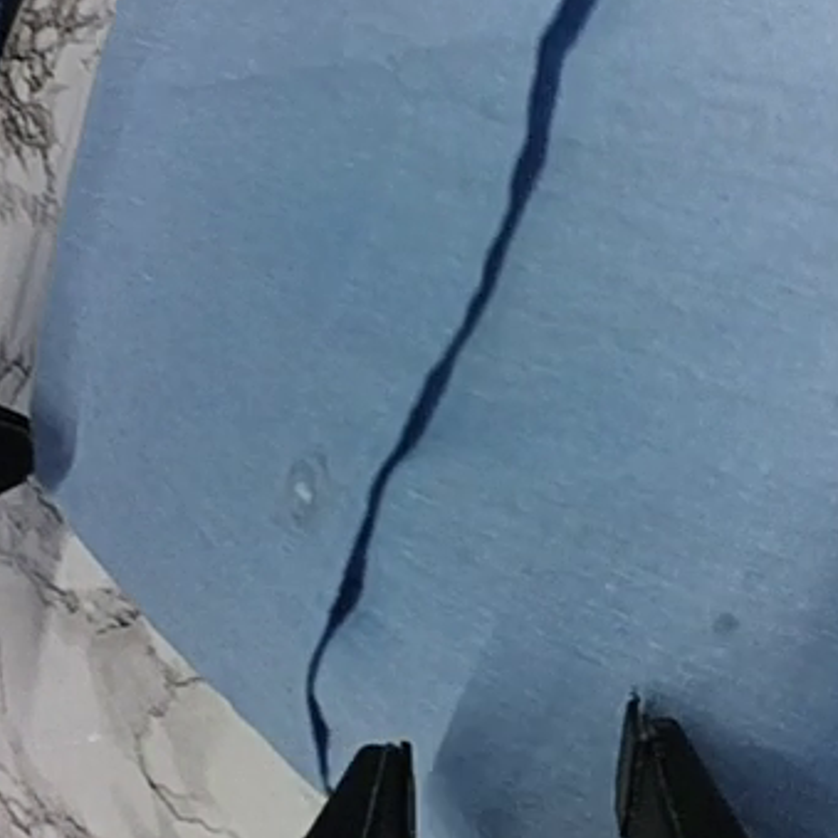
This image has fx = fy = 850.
L/R of the shirt at column 757, row 258 w.r.t. gripper: right
the shirt at column 757, row 258 up/down from approach axis (gripper frame): up by 4.9 centimetres
